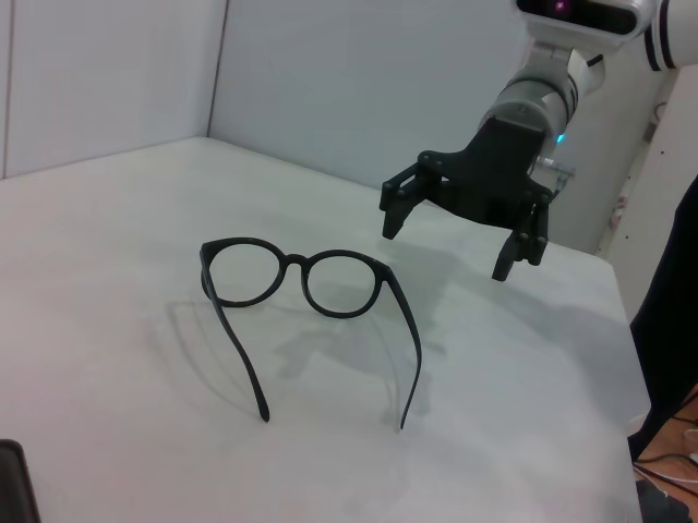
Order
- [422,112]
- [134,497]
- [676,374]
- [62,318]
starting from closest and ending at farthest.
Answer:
[134,497] → [62,318] → [422,112] → [676,374]

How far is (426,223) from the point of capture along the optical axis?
810 mm

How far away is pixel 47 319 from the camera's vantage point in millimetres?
420

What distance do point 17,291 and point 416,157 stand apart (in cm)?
55.6

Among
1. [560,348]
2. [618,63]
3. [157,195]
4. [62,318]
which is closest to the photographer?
[62,318]

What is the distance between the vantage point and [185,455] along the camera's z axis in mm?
334

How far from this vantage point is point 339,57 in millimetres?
864

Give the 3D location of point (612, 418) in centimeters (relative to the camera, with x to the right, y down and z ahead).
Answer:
(18.9, 10.8, 46.9)

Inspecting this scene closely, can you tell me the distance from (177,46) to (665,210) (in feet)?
4.658

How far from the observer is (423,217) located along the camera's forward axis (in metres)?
0.833

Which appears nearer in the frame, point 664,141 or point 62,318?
point 62,318

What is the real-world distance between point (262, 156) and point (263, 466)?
0.641 metres

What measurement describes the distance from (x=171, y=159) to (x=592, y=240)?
4.694ft

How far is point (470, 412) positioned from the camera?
1.423 feet

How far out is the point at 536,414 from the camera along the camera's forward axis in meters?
0.451

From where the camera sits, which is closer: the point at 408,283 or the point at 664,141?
the point at 408,283

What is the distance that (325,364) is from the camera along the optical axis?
44.7cm

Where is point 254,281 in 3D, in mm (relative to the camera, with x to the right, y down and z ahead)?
(-71, 14, 542)

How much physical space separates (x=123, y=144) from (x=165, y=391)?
47.0 centimetres

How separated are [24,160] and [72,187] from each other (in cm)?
4.8

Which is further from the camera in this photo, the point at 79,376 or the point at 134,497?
the point at 79,376

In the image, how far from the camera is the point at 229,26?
89.5cm

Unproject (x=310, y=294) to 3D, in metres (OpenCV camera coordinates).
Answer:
(-0.024, 0.023, 0.512)
